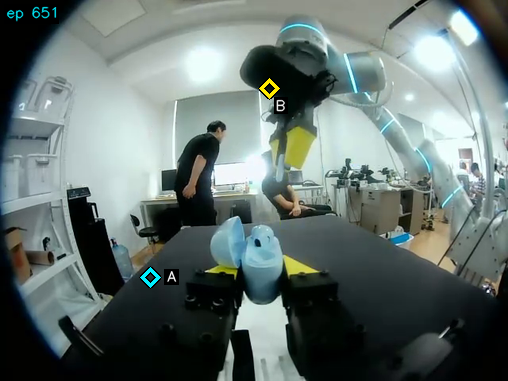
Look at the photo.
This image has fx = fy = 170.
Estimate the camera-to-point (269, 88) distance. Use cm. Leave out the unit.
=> 18.8
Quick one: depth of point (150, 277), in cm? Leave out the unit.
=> 27.8
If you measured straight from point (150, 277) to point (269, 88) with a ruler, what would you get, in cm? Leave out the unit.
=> 42.6
